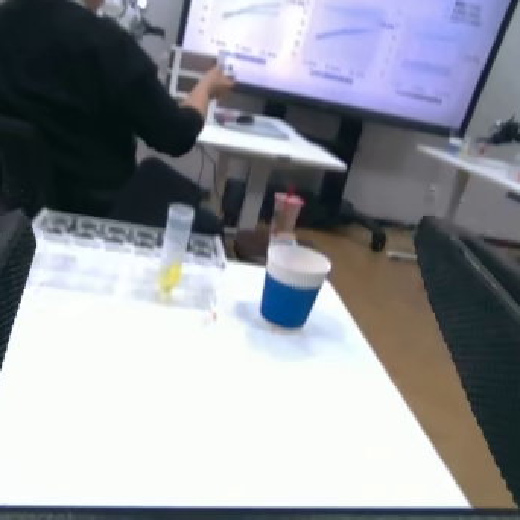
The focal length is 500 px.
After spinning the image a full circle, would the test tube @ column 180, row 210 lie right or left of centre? Left
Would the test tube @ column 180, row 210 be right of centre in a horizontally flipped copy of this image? Yes
